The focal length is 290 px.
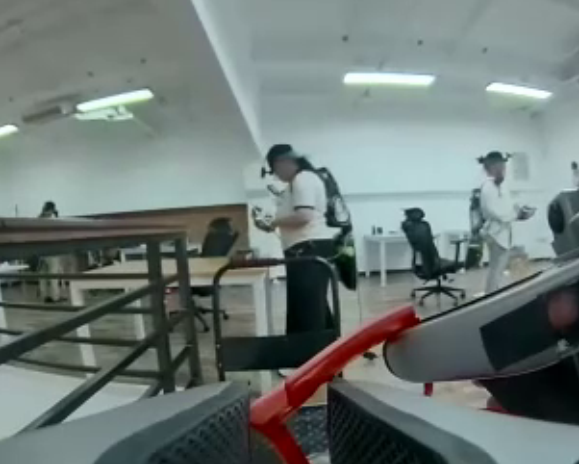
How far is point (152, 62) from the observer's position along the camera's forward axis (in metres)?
3.459

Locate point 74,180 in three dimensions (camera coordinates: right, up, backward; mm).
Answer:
(-4117, 1014, -4779)

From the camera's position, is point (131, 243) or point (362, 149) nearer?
point (131, 243)

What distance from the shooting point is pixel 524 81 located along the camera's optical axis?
373.6cm

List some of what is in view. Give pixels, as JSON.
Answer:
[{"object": "red handle", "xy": [293, 453]}]

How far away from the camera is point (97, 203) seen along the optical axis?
15.867ft

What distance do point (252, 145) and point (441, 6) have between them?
117.21 inches

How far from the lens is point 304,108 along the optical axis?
4823mm

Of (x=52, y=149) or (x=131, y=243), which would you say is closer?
(x=131, y=243)

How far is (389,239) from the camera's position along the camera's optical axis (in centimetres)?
473.9

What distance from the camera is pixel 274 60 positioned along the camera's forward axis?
364.5 centimetres

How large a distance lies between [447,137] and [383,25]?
256.2cm

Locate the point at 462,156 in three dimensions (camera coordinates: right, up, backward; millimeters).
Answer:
(3209, 1399, -4906)

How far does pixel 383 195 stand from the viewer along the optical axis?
4965mm

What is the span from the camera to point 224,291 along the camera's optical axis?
4.201 metres

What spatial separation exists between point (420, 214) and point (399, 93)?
2.749 m

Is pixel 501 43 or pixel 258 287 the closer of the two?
pixel 258 287

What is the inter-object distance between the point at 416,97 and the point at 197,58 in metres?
4.363
